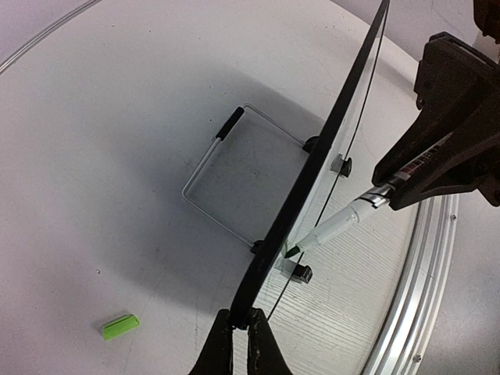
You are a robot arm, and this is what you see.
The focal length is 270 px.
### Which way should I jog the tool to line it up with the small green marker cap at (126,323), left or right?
left

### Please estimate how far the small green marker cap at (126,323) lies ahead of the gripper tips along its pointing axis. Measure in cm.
8.1

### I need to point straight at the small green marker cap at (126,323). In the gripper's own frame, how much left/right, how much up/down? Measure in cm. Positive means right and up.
(-12.0, -14.1)

